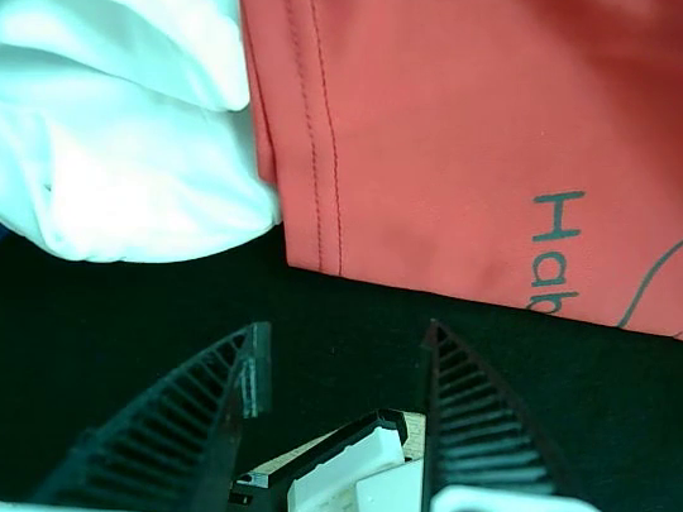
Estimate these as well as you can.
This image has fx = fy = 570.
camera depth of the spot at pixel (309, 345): 0.217 m
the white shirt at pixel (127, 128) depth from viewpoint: 0.171 m
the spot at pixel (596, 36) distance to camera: 0.174 m
